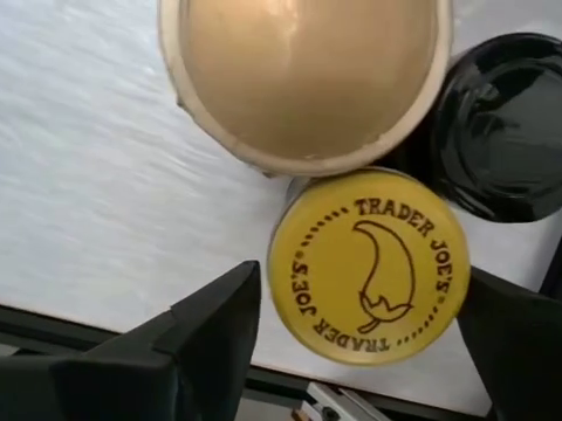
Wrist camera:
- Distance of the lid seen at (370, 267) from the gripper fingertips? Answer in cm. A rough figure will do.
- 2 centimetres in a straight line.
